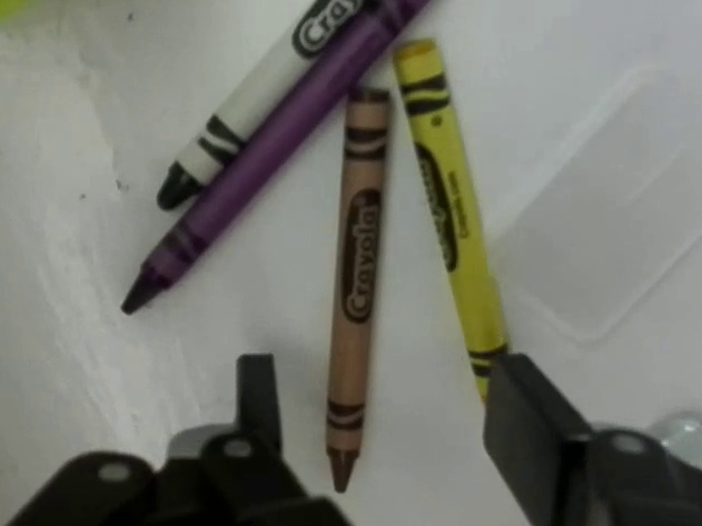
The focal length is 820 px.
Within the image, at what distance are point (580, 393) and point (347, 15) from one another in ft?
0.324

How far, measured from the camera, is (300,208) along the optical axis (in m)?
0.169

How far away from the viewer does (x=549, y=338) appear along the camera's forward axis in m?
0.187

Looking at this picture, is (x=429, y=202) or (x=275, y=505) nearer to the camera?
(x=275, y=505)

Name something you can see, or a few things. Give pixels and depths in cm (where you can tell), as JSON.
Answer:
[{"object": "brown crayon", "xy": [356, 259], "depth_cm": 16.8}, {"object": "yellow crayon", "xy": [458, 235], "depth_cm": 17.1}, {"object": "purple crayon", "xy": [288, 126], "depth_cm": 15.8}, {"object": "glass bead", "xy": [690, 442]}]

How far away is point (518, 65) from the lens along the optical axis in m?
0.169

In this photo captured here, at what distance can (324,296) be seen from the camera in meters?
0.175

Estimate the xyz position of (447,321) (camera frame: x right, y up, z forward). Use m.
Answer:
(0.020, -0.013, 0.181)

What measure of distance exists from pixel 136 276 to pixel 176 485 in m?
0.059

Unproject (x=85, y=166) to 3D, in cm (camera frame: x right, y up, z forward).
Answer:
(-5.3, 2.0, 16.0)

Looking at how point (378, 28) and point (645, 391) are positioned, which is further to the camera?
point (645, 391)

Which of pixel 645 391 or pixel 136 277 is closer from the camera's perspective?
pixel 136 277

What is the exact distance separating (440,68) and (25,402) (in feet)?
0.366

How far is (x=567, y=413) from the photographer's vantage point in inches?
5.65

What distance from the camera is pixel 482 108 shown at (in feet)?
0.557

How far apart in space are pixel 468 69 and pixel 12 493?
0.135 meters

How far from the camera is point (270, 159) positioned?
6.28 inches

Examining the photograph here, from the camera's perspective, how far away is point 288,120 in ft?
0.518
